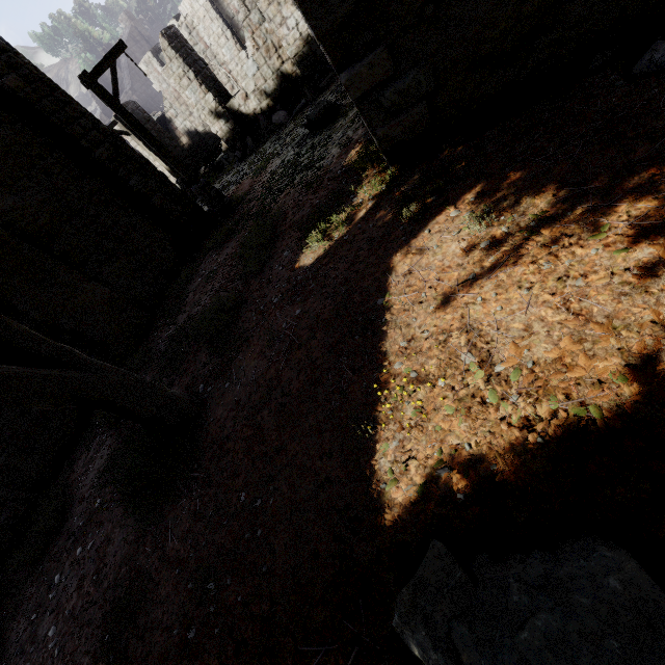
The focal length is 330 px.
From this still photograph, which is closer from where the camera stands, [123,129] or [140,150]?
[123,129]

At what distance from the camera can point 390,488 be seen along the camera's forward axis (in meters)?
2.52

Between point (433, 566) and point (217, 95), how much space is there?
19144 millimetres

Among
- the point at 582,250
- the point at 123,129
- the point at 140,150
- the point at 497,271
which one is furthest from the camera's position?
the point at 140,150

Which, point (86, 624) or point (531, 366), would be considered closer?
point (531, 366)

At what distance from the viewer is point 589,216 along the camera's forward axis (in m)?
2.79

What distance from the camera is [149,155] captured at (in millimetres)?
18234

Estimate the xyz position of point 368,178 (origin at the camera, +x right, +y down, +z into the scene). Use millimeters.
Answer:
(644, -2770, 5969)

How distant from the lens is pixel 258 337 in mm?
5121

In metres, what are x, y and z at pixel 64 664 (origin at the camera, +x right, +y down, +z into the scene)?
(-2.90, 3.60, 3.60)

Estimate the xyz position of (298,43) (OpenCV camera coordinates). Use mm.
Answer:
(-1325, -11355, 13047)

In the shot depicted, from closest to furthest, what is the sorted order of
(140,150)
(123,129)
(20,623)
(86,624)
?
(86,624), (20,623), (123,129), (140,150)

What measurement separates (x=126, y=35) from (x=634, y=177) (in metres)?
52.9

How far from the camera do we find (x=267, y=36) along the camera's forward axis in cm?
1332

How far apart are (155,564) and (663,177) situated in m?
5.98

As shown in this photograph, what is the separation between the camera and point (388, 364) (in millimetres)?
3205

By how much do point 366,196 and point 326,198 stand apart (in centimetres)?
131

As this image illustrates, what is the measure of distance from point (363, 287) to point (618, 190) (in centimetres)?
253

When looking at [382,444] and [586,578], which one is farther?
[382,444]

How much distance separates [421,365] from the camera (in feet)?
9.77

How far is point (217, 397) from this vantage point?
484 cm

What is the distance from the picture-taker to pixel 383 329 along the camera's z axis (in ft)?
11.6

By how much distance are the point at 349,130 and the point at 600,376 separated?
825cm
